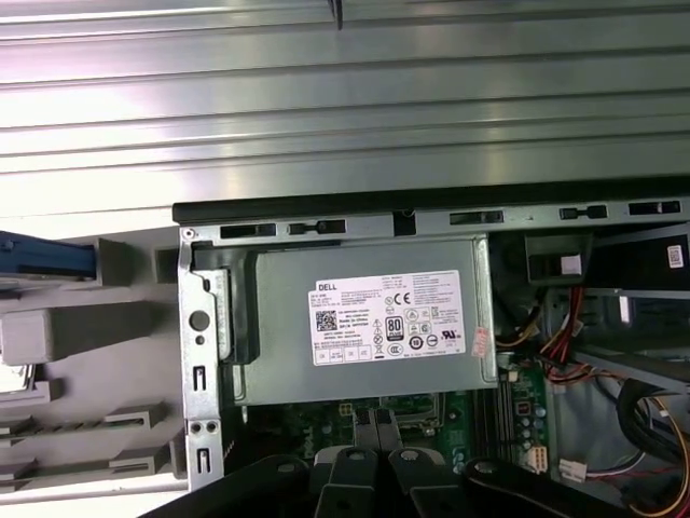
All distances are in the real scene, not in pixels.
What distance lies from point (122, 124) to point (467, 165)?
309 mm

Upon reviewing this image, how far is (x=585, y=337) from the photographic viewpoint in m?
0.354

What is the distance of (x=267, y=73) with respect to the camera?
0.380 metres

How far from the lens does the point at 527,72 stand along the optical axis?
386 mm

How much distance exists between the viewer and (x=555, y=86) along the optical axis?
15.22 inches

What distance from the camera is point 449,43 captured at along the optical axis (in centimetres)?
38.5

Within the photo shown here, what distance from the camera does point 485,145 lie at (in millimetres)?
383

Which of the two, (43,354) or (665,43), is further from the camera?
(665,43)

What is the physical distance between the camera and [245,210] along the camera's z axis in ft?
0.674

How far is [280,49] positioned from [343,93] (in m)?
0.069

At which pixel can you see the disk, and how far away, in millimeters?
(43, 260), 272 millimeters

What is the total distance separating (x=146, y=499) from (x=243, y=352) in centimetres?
25.5

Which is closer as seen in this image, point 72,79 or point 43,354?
point 43,354

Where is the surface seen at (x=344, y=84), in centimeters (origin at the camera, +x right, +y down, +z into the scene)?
(-0.1, -16.1, 38.1)

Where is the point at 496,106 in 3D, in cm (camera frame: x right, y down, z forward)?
(13.7, -14.4, 38.4)

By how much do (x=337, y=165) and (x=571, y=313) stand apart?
224 mm

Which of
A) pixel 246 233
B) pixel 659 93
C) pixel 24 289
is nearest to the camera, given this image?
pixel 246 233

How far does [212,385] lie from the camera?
0.198 meters
